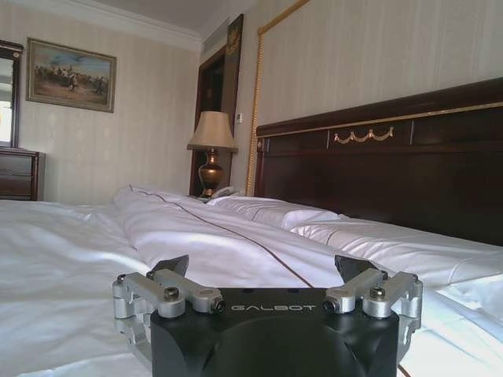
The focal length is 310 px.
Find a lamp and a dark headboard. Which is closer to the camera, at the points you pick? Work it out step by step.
Lamp: at (212, 137), depth: about 244.8 cm
Dark headboard: at (430, 177), depth: about 113.0 cm
Compare the depths: 113.0 < 244.8
Closer to the camera: dark headboard
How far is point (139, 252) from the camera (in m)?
0.719
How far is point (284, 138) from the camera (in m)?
1.968
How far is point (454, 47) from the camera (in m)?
1.113
